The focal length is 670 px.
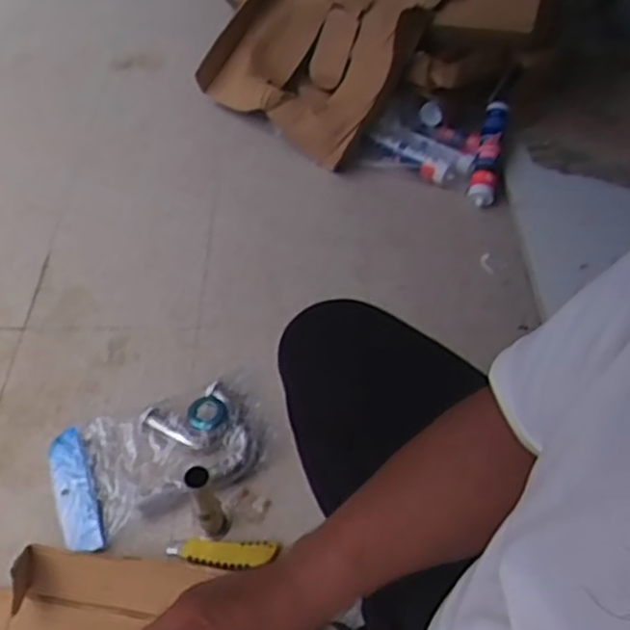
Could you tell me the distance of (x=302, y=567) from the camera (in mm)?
470

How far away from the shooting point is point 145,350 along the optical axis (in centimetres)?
116.9

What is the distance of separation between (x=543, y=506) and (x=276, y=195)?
1.117 meters

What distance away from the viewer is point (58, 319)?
4.075ft

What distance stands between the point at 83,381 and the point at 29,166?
2.269 ft

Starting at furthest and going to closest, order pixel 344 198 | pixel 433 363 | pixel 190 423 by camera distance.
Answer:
1. pixel 344 198
2. pixel 190 423
3. pixel 433 363

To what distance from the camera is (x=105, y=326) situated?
47.84 inches

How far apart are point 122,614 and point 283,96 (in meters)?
1.121

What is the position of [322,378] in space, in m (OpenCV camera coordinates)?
(0.007, 0.064, 0.680)

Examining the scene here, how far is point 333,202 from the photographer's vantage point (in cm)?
144.0

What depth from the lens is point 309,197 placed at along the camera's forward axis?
143.1 cm

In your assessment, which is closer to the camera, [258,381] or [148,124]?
[258,381]

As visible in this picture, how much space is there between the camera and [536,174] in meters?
1.476

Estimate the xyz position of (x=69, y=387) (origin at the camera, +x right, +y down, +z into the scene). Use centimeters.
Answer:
(-41.4, 12.3, 113.1)

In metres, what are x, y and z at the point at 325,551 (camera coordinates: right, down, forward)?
(0.007, 0.167, 0.473)

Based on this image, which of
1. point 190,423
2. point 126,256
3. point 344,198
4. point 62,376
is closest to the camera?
point 190,423

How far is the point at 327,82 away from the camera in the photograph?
68.17 inches

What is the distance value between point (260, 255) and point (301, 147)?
33.4 centimetres

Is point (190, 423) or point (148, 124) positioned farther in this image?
point (148, 124)

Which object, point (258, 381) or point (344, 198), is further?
point (344, 198)

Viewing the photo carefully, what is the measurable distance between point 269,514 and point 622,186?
1.027 metres

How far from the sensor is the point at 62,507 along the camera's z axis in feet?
3.194

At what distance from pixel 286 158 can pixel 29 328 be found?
640 millimetres
